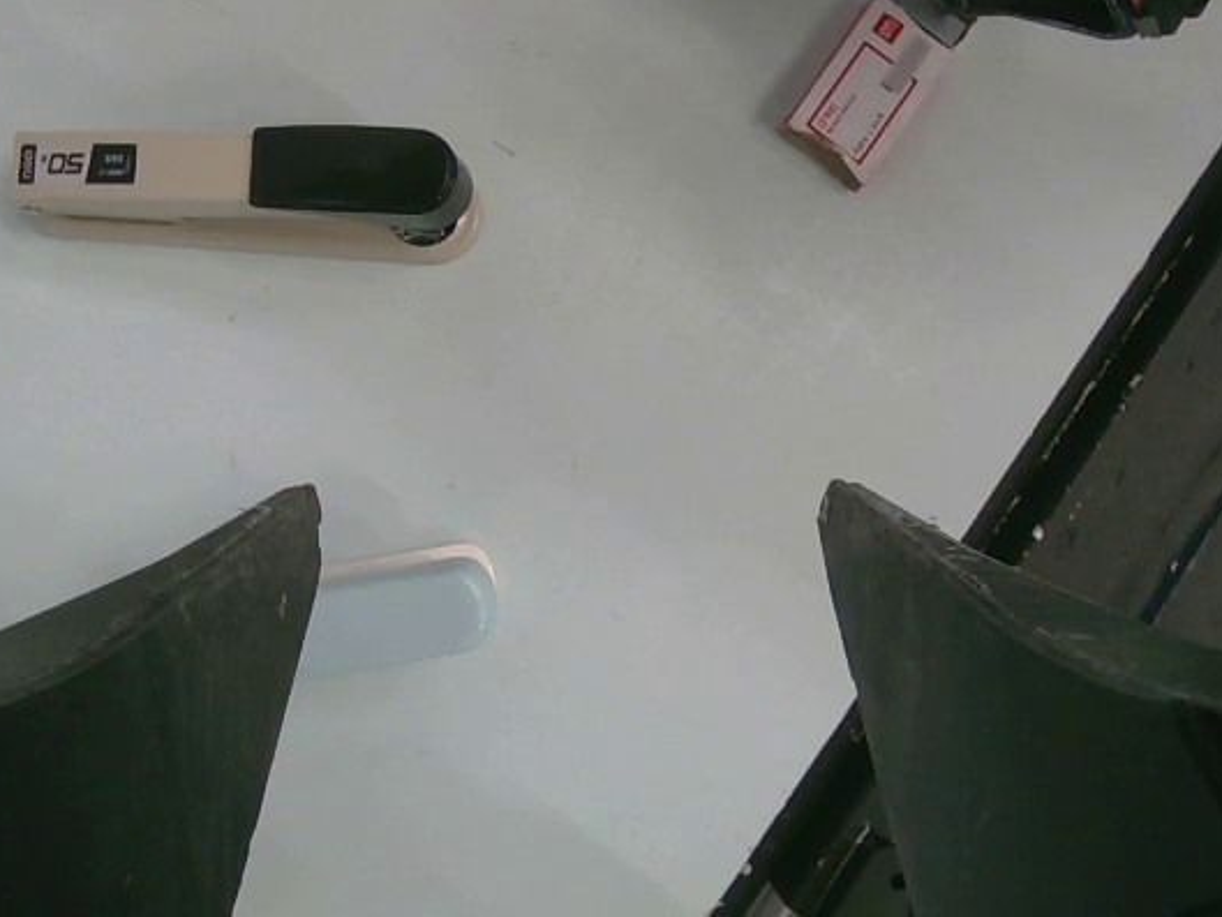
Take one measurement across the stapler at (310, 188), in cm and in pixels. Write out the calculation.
Actual size ≈ 14.7 cm
Edge pixels: (15, 167), (476, 201)
Apparent size = √((476 − 15)² + (201 − 167)²) = 462 px
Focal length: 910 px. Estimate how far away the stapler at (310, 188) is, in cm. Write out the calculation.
Distance from the camera = focal length × actual size ÷ apparent size = 910 × 14.7 ÷ 462 = 29.0 cm
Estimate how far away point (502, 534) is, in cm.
32.8
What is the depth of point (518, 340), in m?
0.333
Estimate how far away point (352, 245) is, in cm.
32.5
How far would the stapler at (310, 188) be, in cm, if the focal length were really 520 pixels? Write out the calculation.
Distance from the camera = focal length × actual size ÷ apparent size = 520 × 14.7 ÷ 462 = 16.5 cm
